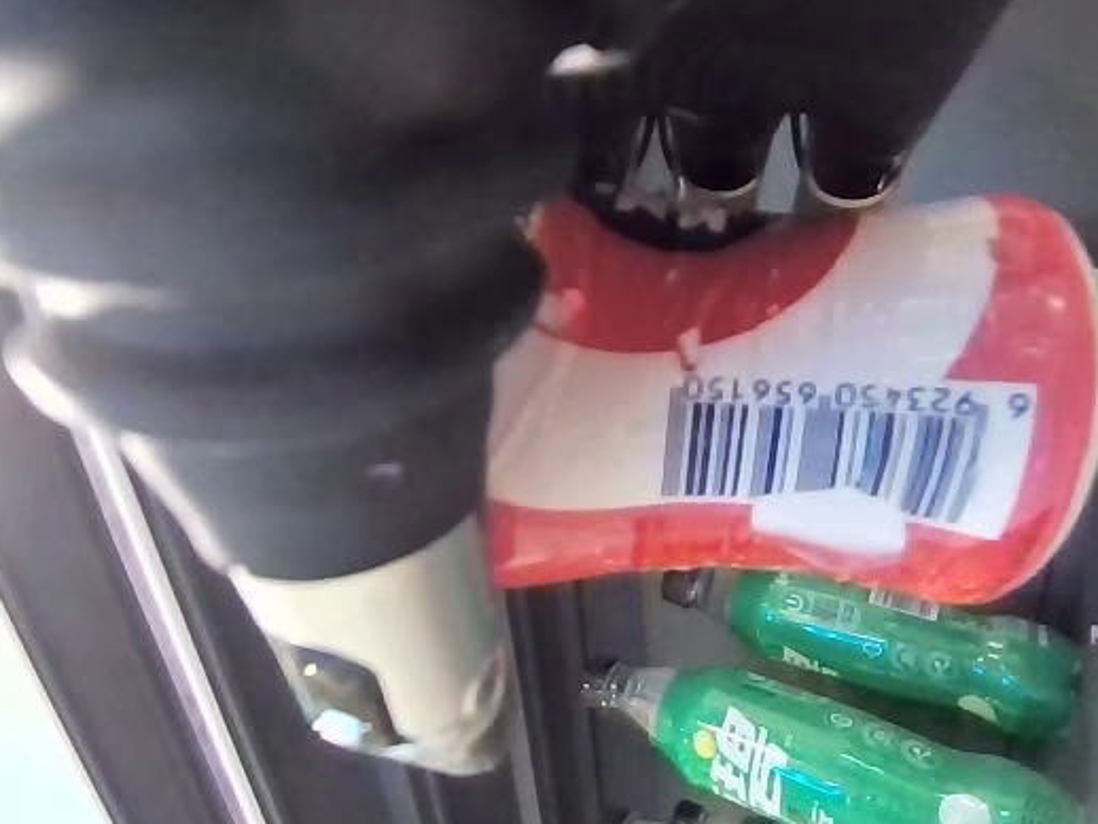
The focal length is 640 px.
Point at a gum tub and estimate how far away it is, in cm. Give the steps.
Position in the image: (798, 426)
Opposite edges: (799, 219), (799, 566)
Size in the image = 566 - 219 = 347 px
Real size ≈ 4.9 cm
Distance from the camera = focal length * real size / size in the image = 640 * 4.9 / 347 = 9.0 cm
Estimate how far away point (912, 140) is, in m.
0.09
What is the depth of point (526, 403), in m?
0.09
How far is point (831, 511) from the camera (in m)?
0.09
